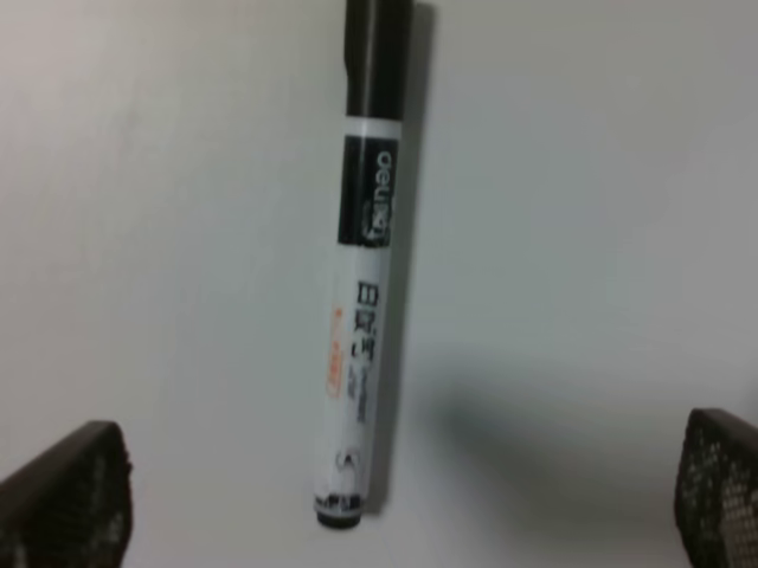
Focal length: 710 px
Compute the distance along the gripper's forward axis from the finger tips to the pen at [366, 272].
Roughly 75 mm.
